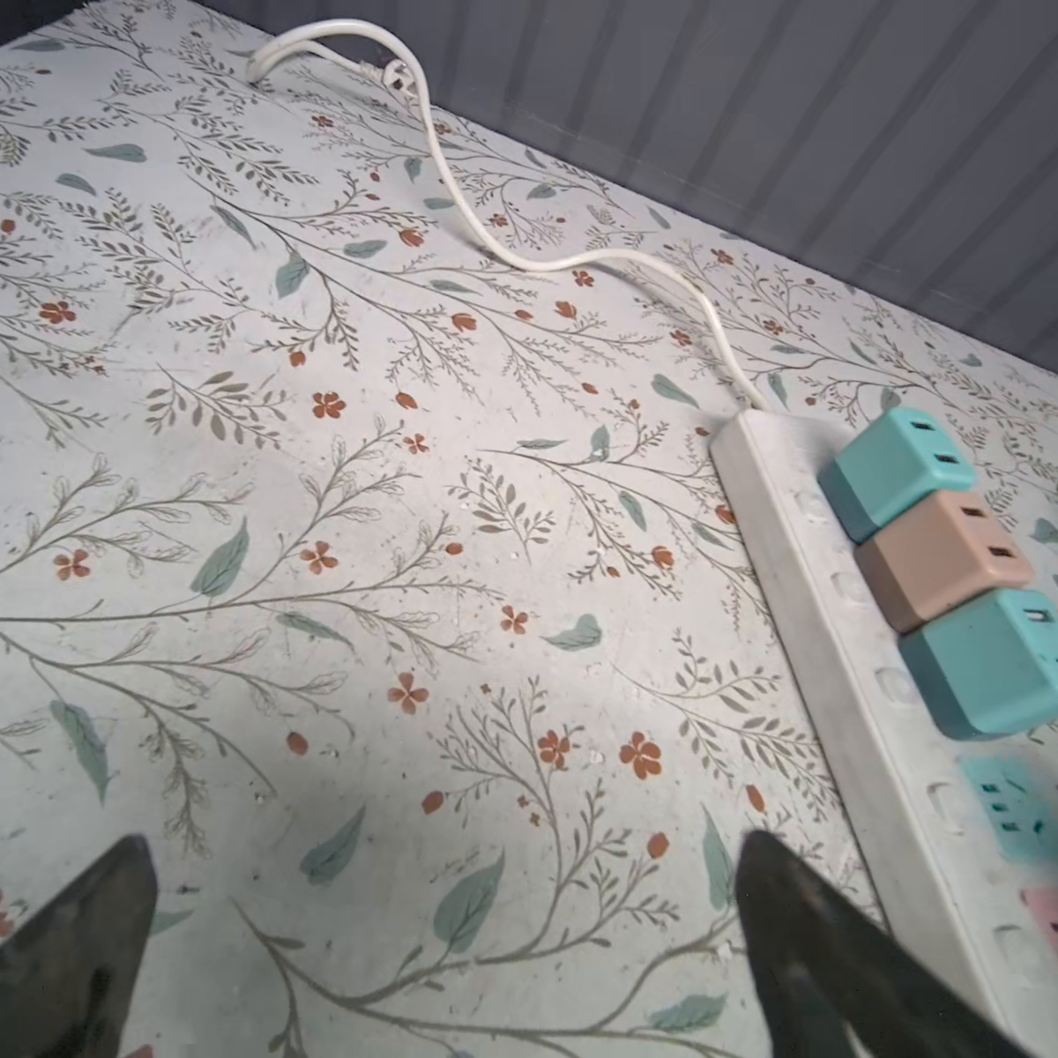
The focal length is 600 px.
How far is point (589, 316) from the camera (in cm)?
37.8
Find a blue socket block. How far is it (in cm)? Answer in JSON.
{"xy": [905, 460], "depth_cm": 25.4}
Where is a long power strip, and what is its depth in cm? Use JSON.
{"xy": [987, 879], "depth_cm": 20.4}
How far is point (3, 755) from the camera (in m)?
0.18
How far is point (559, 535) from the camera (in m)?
0.28
